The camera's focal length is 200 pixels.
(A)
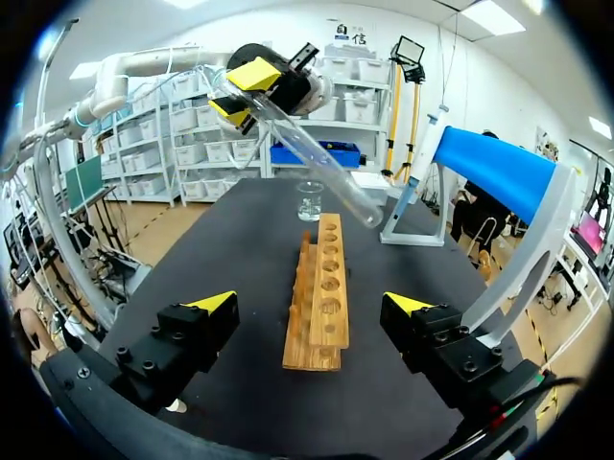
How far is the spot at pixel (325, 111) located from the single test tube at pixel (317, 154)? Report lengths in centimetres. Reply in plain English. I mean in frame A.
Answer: The distance separating the spot at pixel (325, 111) and the single test tube at pixel (317, 154) is roughly 176.8 centimeters.
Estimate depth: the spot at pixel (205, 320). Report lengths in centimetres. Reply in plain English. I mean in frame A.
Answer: Looking through the camera, the spot at pixel (205, 320) is about 6.6 centimeters away.
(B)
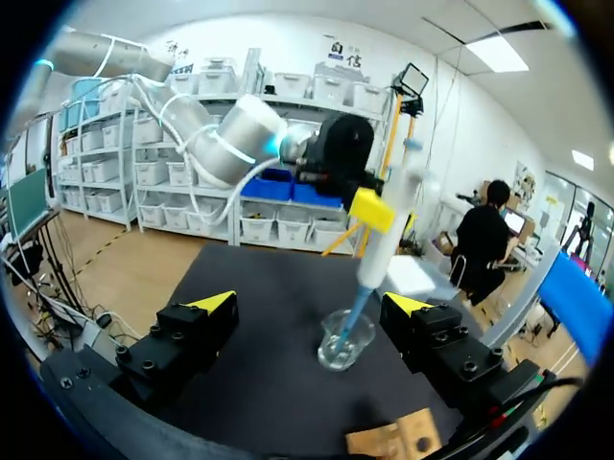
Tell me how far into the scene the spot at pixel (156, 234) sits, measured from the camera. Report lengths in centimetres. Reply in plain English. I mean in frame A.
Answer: From the lens, the spot at pixel (156, 234) is about 171.7 centimeters away.
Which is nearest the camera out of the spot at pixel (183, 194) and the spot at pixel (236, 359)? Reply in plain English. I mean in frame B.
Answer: For the spot at pixel (183, 194) versus the spot at pixel (236, 359), closer to the camera is the spot at pixel (236, 359).
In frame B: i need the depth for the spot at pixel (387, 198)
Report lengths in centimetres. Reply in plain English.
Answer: The spot at pixel (387, 198) sits 16.5 centimeters from the camera.
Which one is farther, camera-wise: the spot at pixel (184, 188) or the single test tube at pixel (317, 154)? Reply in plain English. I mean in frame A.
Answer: Seen from the camera, of the spot at pixel (184, 188) and the single test tube at pixel (317, 154) the further one is the spot at pixel (184, 188).
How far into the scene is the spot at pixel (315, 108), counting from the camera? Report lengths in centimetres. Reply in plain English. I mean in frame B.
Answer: By my estimate, the spot at pixel (315, 108) is 161.0 centimeters from the camera.
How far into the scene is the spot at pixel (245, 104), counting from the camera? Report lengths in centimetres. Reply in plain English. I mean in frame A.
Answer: The spot at pixel (245, 104) has a depth from the camera of 12.5 centimeters.
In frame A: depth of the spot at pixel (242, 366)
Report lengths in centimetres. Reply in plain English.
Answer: The spot at pixel (242, 366) sits 19.3 centimeters from the camera.
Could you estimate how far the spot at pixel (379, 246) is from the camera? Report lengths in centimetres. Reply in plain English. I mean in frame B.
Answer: The camera is separated from the spot at pixel (379, 246) by 17.9 centimeters.
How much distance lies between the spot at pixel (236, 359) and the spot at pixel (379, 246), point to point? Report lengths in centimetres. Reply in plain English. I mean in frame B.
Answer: Measured point to point, the spot at pixel (236, 359) and the spot at pixel (379, 246) are 25.5 centimeters apart.
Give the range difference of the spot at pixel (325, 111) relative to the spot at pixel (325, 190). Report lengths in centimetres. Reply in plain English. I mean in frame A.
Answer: The extra depth of the spot at pixel (325, 111) over the spot at pixel (325, 190) is 94.9 centimeters.
